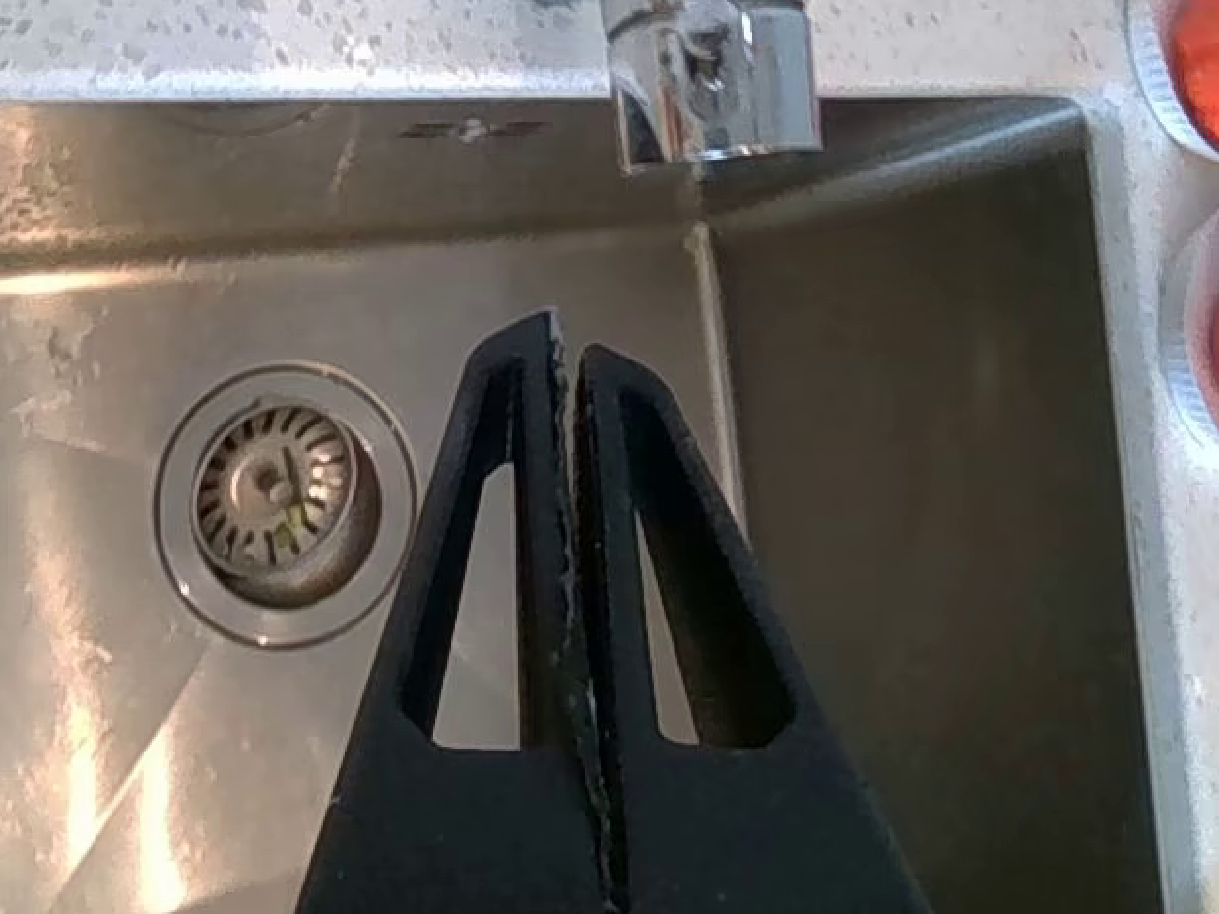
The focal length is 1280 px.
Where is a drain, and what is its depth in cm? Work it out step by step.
Location: (282, 477)
Edge pixels: (285, 367), (285, 645)
Apparent size = 645 - 367 = 278 px
Physical size ≈ 11.2 cm
Distance = focal length · physical size / apparent size = 1280 · 11.2 / 278 = 51.6 cm
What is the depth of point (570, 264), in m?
0.59
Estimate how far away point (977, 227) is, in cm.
50.4
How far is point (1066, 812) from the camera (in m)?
0.49
